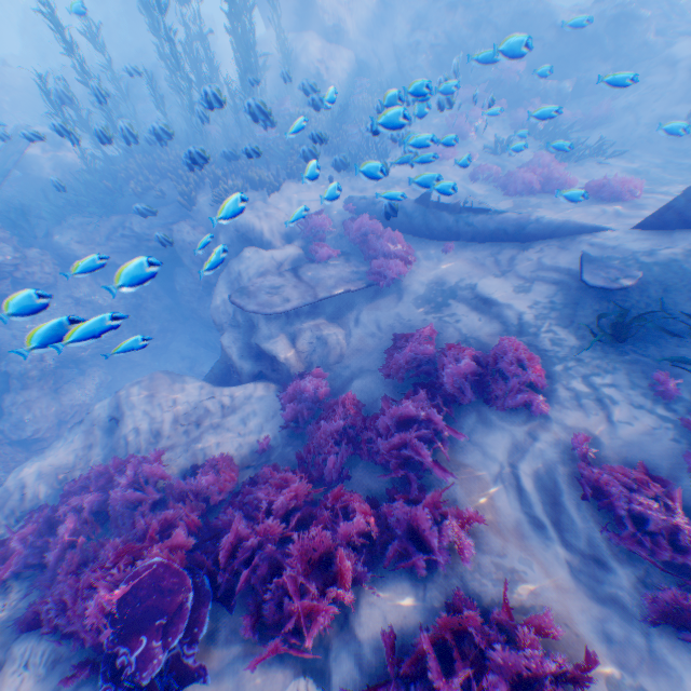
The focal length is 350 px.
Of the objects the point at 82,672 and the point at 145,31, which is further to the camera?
the point at 145,31

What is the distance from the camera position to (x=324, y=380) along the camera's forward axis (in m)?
7.96

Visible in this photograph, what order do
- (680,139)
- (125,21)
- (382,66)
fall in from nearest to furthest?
(680,139), (382,66), (125,21)

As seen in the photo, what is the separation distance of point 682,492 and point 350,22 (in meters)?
25.1

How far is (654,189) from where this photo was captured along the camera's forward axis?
1057 cm

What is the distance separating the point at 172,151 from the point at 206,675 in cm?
1771

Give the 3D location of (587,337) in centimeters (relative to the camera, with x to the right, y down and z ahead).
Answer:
(434, -15, 619)

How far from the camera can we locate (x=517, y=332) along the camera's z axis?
6805 mm

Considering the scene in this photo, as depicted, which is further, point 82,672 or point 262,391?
point 262,391

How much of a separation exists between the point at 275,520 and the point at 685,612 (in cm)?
466

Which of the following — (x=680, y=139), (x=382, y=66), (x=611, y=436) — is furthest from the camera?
(x=382, y=66)

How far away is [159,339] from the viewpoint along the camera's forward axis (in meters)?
15.5

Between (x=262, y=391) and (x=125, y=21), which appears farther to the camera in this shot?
(x=125, y=21)

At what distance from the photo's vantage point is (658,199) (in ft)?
31.3

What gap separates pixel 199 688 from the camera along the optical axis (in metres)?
3.61

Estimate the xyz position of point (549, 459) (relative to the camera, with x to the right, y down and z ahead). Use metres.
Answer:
(2.99, 1.67, 5.07)

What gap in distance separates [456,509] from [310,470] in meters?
2.57

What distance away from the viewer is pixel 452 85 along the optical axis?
8.69 metres

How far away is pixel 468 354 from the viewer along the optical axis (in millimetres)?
6273

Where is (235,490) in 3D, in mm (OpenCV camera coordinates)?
(-2013, 2668, 6348)

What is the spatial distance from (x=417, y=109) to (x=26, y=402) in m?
14.4

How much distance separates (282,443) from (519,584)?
474cm

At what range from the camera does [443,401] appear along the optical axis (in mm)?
6352
